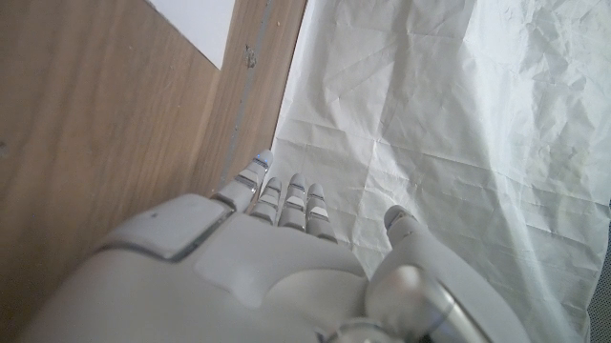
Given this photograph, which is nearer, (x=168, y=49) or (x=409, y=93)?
(x=168, y=49)

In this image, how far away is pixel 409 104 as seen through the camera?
51.8cm

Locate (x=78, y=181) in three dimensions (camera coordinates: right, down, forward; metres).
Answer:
(-0.111, 0.001, 0.102)

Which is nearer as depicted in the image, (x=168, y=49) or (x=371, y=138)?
(x=168, y=49)

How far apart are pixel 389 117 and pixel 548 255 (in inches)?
20.06

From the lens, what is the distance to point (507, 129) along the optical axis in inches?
20.41

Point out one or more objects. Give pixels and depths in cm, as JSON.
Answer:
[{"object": "white sheet", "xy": [430, 114], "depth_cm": 50.7}, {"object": "paper", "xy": [205, 19], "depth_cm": 16.5}]

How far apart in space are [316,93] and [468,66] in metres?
0.349

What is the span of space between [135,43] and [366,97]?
0.502 meters

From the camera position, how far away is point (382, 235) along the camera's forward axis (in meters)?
0.540

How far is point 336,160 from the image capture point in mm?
545

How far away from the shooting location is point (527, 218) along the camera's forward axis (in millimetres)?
530

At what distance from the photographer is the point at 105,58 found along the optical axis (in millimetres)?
100

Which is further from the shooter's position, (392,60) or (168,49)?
(392,60)

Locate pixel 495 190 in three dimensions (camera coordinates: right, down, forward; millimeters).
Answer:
(430, 24, 492)

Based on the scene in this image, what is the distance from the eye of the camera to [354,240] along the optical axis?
0.542 meters

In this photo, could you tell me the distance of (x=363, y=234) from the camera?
1.775ft

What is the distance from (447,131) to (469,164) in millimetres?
87
